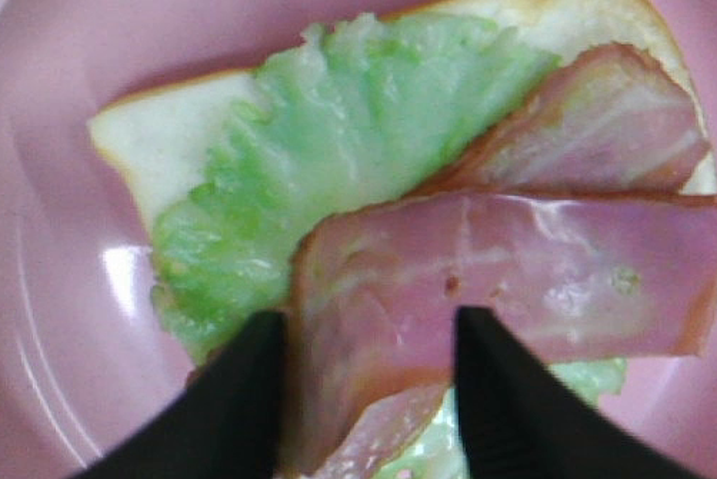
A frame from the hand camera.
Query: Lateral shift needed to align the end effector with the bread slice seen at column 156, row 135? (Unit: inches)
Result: Left: 1.8 inches.
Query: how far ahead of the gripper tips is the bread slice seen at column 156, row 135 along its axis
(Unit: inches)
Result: About 1.7 inches.
